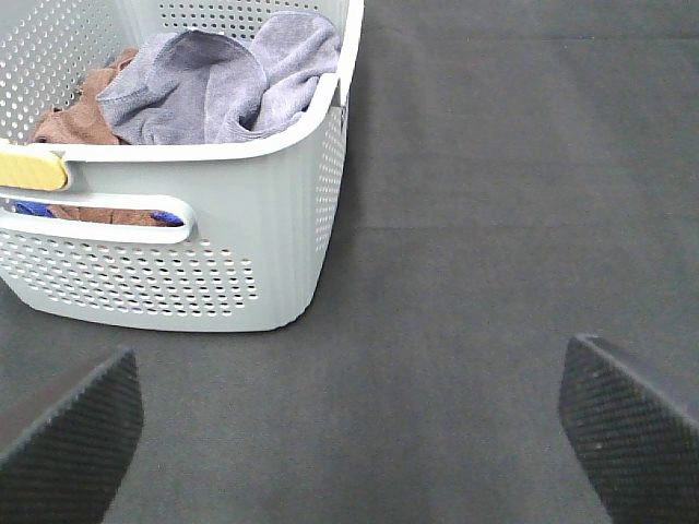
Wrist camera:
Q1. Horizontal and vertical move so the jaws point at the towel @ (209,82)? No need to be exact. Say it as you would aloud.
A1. left: twelve centimetres, up: three centimetres

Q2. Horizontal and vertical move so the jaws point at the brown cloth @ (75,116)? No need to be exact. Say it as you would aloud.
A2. left: twenty-two centimetres, up: one centimetre

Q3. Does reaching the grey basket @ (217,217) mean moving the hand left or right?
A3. left

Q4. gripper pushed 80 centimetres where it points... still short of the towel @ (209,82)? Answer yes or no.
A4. no

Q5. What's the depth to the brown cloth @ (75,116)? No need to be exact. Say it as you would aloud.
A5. forty-five centimetres

